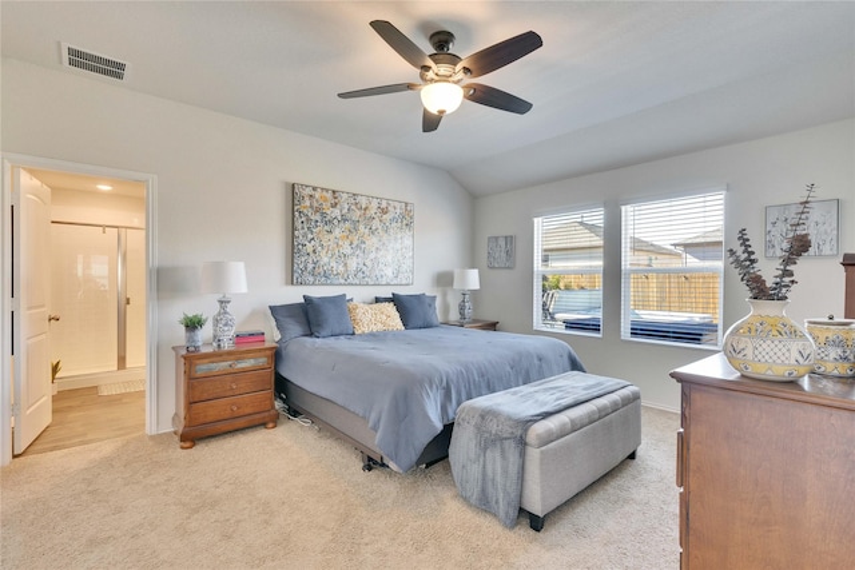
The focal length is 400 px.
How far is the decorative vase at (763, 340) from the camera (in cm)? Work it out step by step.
Edge pixels: (721, 348), (815, 348)
Actual size ≈ 24.2 cm
Apparent size = 815 - 721 = 94 px
Distance = focal length · actual size / apparent size = 400 · 24.2 / 94 = 103.0 cm
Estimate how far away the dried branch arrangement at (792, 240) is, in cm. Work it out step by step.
Edge pixels: (813, 183), (750, 299)
Actual size ≈ 36.1 cm
Apparent size = √((813 - 750)² + (299 - 183)²) = 132 px
Distance = focal length · actual size / apparent size = 400 · 36.1 / 132 = 109.4 cm
